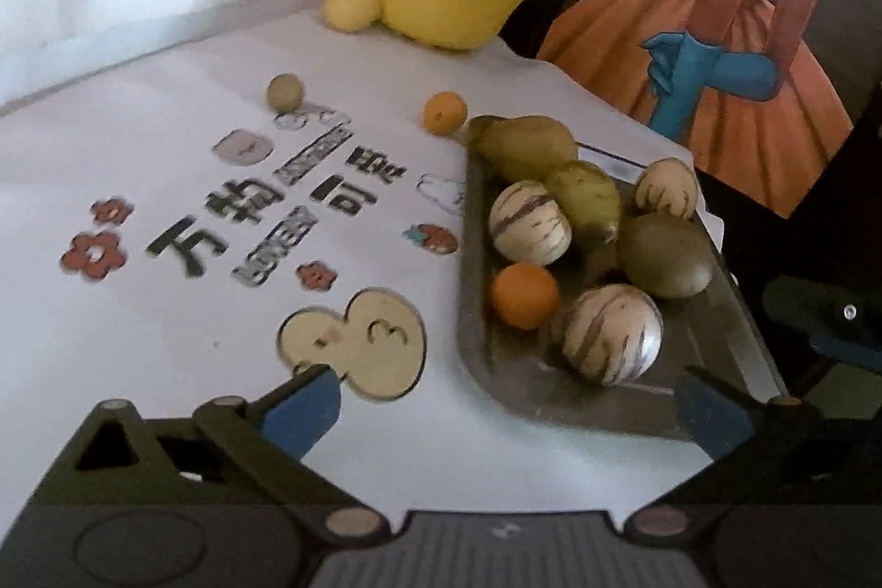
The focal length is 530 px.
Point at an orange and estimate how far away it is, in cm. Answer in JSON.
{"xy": [525, 294], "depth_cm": 25.5}
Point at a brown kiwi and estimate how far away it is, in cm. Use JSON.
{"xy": [665, 255], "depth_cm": 31.5}
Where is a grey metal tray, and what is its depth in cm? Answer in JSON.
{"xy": [481, 361], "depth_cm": 22.0}
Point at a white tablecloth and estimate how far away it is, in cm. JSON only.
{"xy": [150, 192], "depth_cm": 22.0}
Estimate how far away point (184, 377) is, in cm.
16.2
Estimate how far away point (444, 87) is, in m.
0.490
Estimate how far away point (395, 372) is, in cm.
21.1
